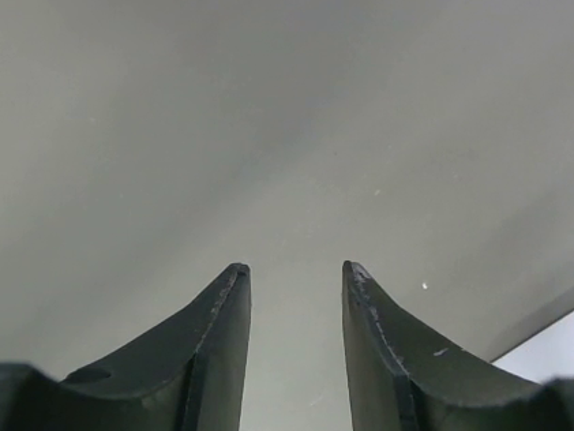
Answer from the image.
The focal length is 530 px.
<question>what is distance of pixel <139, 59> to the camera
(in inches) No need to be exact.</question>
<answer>8 in</answer>
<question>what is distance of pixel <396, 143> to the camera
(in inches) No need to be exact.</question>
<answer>10 in</answer>
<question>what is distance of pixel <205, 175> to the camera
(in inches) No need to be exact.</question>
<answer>9 in</answer>
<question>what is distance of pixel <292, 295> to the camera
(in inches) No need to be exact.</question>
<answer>11 in</answer>
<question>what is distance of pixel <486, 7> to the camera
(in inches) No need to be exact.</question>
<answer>9 in</answer>
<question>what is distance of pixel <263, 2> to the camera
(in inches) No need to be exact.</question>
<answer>8 in</answer>
